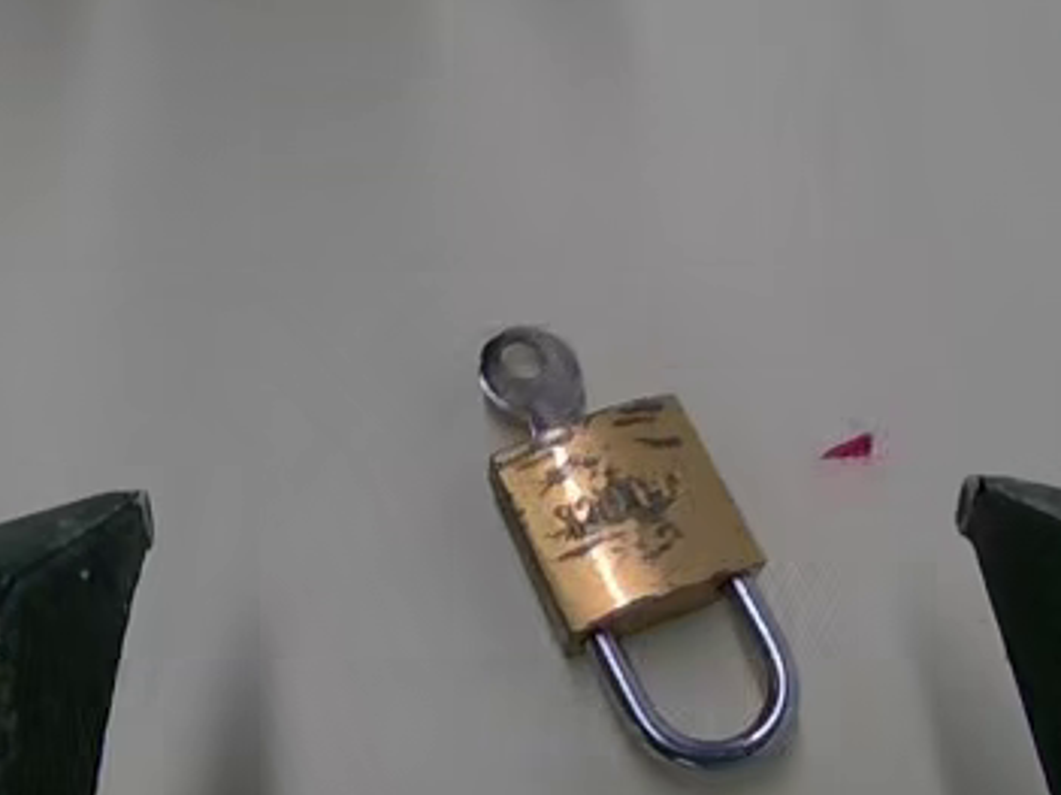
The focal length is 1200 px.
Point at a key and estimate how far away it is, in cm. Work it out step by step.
Pixel: (527, 376)
Edge pixels: (483, 393), (579, 365)
Size in the image = √((579 − 483)² + (393 − 365)²) = 100 px
Actual size ≈ 1.3 cm
Distance = focal length × actual size ÷ size in the image = 1200 × 1.3 ÷ 100 = 15.6 cm
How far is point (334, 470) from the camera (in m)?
0.146
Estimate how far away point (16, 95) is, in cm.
18.3
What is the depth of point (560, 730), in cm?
12.9
